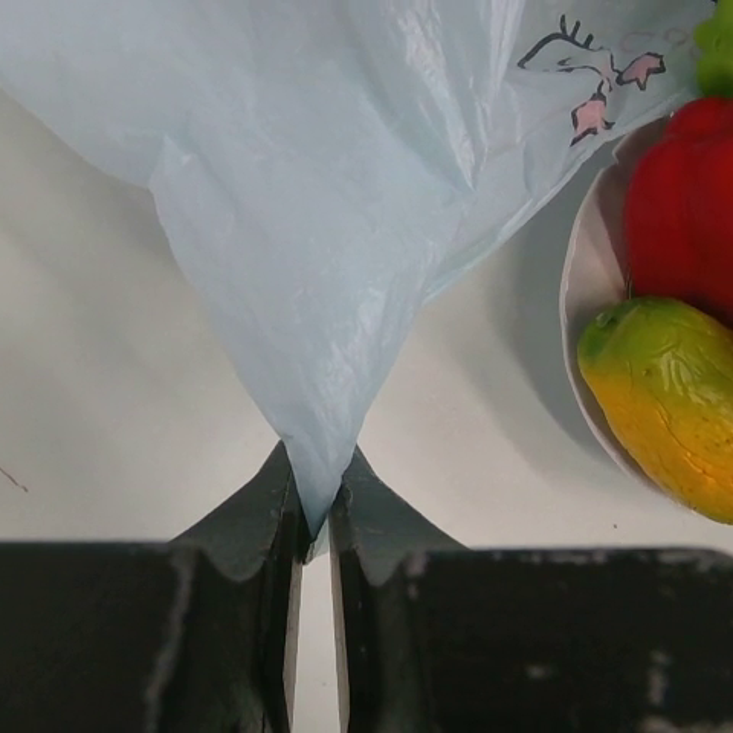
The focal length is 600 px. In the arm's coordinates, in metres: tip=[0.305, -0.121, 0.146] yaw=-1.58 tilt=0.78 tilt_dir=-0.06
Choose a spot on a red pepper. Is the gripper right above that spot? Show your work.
Red pepper: at (716, 197)
Where the gripper would land: (306, 377)
Offset right in the image ≈ 0.141 m
Offset up in the image ≈ 0.069 m
Image right, in the arm's axes = (cos(yaw), sin(yaw)) = (cos(-1.58), sin(-1.58)) = (-0.009, -1.000)
Image up, in the arm's axes = (-sin(yaw), cos(yaw)) = (1.000, -0.009)
Move = offset right * image right + offset up * image up = 0.141 * (-0.009, -1.000) + 0.069 * (1.000, -0.009) = (0.068, -0.142) m
Target = tip + move = (0.305, -0.121) + (0.068, -0.142) = (0.373, -0.263) m
Length of the move = sqrt(0.068^2 + (-0.142)^2) = 0.157 m
Lined up (within 0.02 m)? 0.157 >= 0.02, so no
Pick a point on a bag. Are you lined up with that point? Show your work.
Bag: at (336, 153)
Where the gripper would land: (306, 377)
Offset right in the image ≈ 0.008 m
Offset up in the image ≈ 0.078 m
Image right, in the arm's axes = (cos(yaw), sin(yaw)) = (cos(-1.58), sin(-1.58)) = (-0.009, -1.000)
Image up, in the arm's axes = (-sin(yaw), cos(yaw)) = (1.000, -0.009)
Move = offset right * image right + offset up * image up = 0.008 * (-0.009, -1.000) + 0.078 * (1.000, -0.009) = (0.078, -0.009) m
Target = tip + move = (0.305, -0.121) + (0.078, -0.009) = (0.383, -0.130) m
Length of the move = sqrt(0.078^2 + (-0.009)^2) = 0.079 m
Lined up (within 0.02 m)? 0.079 >= 0.02, so no
